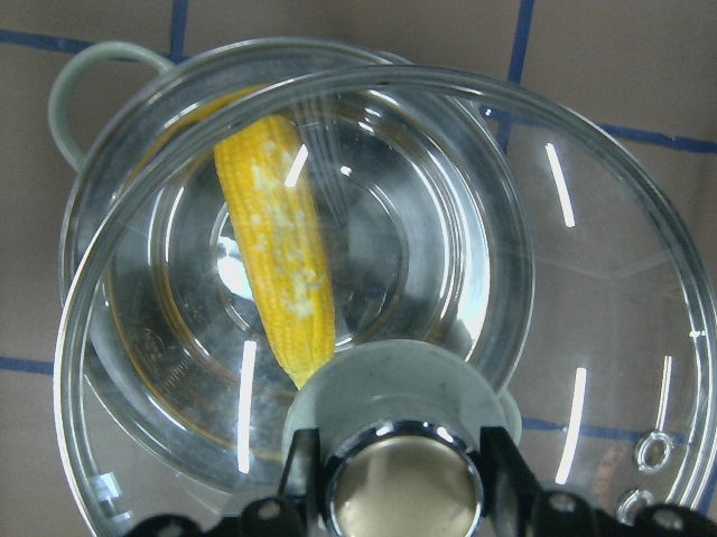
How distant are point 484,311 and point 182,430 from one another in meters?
0.175

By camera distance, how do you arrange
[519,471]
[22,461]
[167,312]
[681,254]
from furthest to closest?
[22,461], [167,312], [681,254], [519,471]

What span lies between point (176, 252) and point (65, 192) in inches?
5.39

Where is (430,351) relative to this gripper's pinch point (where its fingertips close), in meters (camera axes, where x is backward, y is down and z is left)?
(0.000, -0.032, -0.010)

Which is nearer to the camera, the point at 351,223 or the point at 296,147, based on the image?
the point at 296,147

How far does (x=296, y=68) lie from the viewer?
246mm

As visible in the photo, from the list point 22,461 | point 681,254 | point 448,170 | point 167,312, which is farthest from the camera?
point 22,461

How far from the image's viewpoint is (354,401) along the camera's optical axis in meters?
0.153

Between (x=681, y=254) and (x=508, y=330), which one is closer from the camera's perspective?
(x=681, y=254)

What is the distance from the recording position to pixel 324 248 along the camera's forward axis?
30.7 cm

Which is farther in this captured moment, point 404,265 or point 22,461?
point 22,461

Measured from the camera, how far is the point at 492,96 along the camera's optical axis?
0.189 meters

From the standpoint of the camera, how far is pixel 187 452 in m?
0.272

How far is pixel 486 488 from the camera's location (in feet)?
0.469

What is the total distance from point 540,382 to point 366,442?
32.5 centimetres

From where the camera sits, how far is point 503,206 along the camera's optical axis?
10.62 inches

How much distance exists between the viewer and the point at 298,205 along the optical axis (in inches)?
11.63

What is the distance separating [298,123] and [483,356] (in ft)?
0.530

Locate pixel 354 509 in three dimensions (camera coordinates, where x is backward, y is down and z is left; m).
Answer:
(-0.132, 0.061, 0.002)

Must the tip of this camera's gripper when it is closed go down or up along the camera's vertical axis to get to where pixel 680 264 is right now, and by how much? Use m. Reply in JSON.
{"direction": "up", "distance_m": 0.059}

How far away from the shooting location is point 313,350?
316 millimetres

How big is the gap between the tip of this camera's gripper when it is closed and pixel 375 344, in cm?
3.5

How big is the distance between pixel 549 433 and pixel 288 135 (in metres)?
0.322

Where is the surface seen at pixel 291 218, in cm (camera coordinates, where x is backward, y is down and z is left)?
(-29.6, -2.8, 3.9)

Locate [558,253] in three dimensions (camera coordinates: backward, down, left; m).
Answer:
(-0.402, -0.012, -0.153)

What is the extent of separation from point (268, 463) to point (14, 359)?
243mm

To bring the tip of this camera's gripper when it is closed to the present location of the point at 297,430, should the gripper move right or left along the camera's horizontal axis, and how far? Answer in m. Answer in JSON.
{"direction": "left", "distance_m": 0.030}
